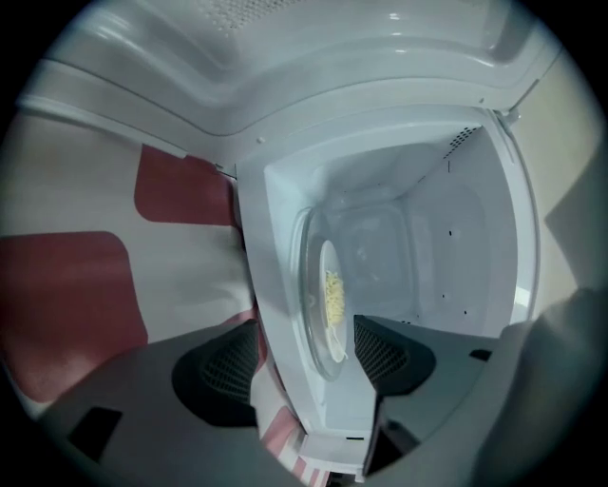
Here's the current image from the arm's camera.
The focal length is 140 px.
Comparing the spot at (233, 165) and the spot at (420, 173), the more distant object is the spot at (420, 173).
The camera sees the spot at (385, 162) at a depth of 15.2 cm.
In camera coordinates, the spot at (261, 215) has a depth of 10.6 cm.
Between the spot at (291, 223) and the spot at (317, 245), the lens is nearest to the spot at (291, 223).
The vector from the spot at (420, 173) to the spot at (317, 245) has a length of 18.1 cm.
